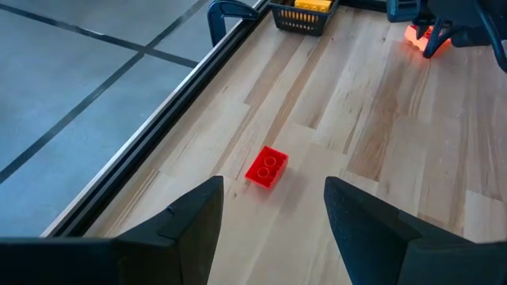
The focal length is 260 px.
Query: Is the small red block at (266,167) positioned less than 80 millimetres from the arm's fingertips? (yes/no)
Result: no
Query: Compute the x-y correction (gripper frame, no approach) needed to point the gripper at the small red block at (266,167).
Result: 2 millimetres to the right, 68 millimetres down
